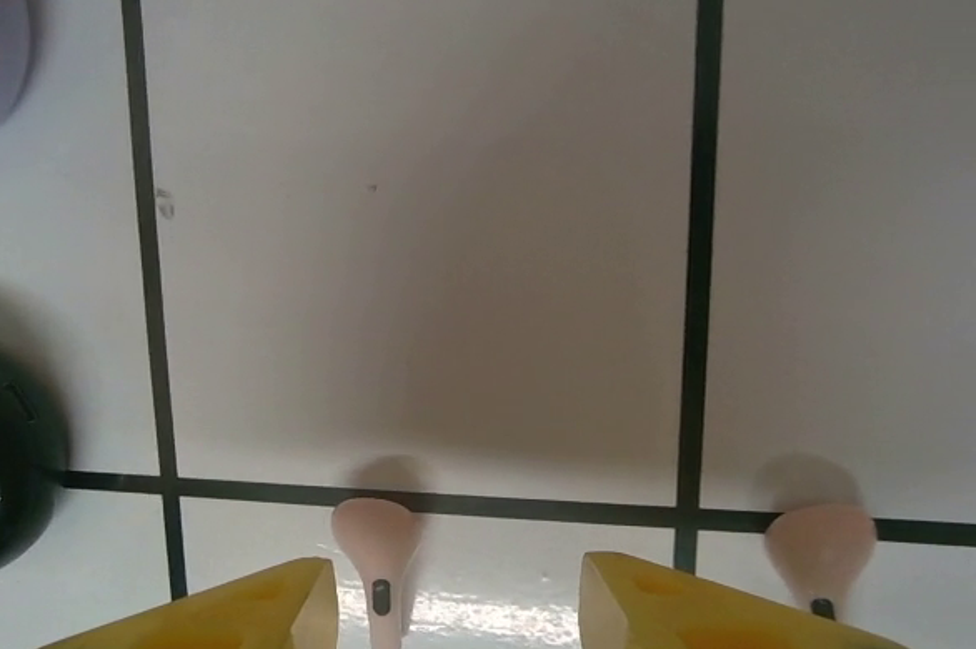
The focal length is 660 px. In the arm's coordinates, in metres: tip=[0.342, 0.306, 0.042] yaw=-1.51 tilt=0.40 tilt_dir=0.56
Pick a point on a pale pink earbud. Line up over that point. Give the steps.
Pale pink earbud: at (818, 546)
Where the gripper would land: (486, 515)
Gap right in the picture ≈ 0.054 m
Gap up in the picture ≈ 0.001 m
Picture right, in the arm's axes = (cos(yaw), sin(yaw)) = (cos(-1.51), sin(-1.51)) = (0.061, -0.998)
Picture up, in the arm's axes = (-sin(yaw), cos(yaw)) = (0.998, 0.061)
Move = gap right · picture right + gap up · picture up = 0.054 · (0.061, -0.998) + 0.001 · (0.998, 0.061) = (0.004, -0.054) m
Target = tip + move = (0.342, 0.306) + (0.004, -0.054) = (0.346, 0.252) m
Length of the move = √(0.004² + (-0.054)²) = 0.054 m
Already lined up (within 0.02 m)? 0.054 ≥ 0.02, so no
